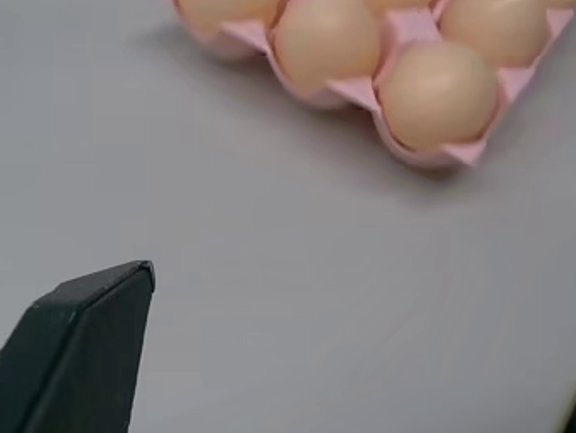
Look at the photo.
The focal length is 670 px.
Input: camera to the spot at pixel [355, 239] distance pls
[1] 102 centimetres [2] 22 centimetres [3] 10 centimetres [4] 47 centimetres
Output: 2
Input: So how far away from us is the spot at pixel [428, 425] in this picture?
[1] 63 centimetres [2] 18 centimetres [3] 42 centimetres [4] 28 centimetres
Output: 2
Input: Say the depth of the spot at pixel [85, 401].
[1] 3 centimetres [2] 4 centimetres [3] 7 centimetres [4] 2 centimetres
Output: 3
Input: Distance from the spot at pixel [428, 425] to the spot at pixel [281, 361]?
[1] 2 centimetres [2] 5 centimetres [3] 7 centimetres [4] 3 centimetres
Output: 2
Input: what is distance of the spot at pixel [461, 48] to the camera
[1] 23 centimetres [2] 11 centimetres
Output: 1
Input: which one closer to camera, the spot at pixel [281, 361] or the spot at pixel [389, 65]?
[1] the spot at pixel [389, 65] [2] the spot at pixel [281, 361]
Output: 2
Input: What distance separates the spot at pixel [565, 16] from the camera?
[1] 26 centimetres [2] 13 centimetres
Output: 1
